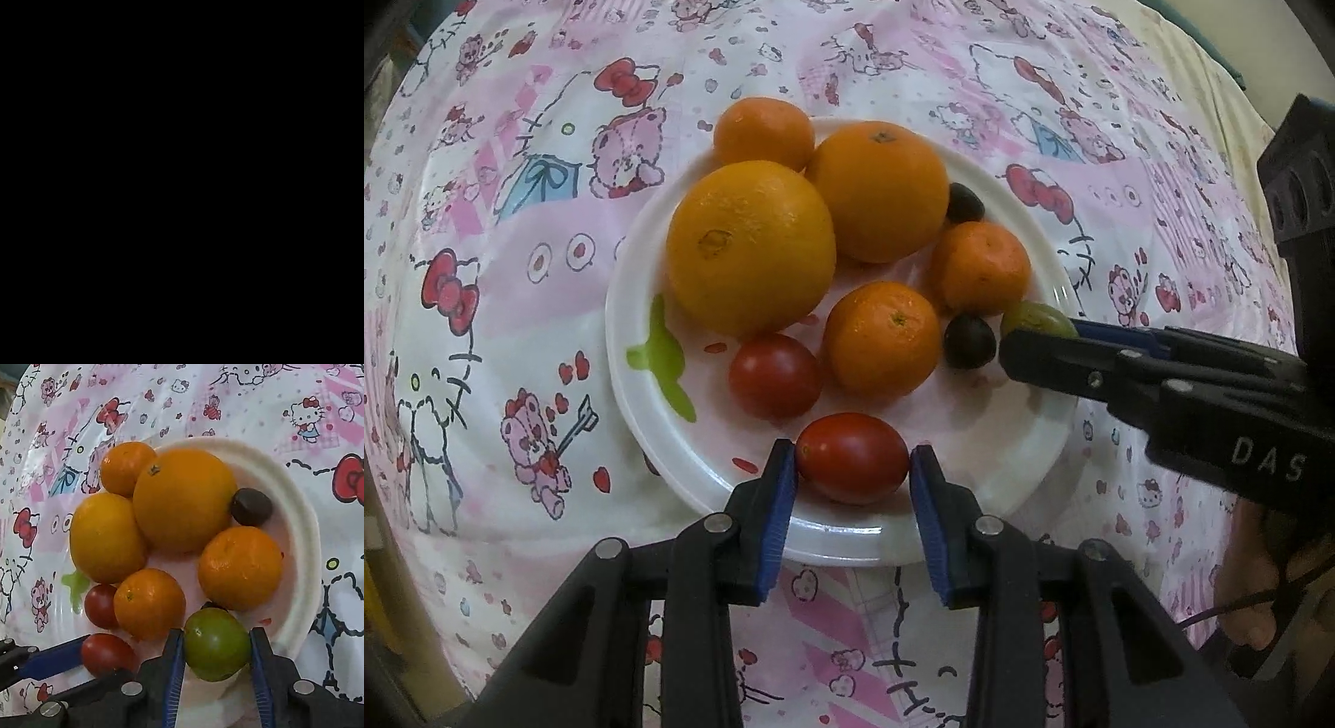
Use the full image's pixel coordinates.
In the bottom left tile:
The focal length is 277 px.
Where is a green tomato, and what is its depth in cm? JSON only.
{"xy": [216, 644], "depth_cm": 10.9}
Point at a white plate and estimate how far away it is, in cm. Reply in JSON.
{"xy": [307, 537], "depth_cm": 12.6}
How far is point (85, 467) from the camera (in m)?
0.25
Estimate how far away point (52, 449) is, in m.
0.28
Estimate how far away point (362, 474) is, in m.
0.13
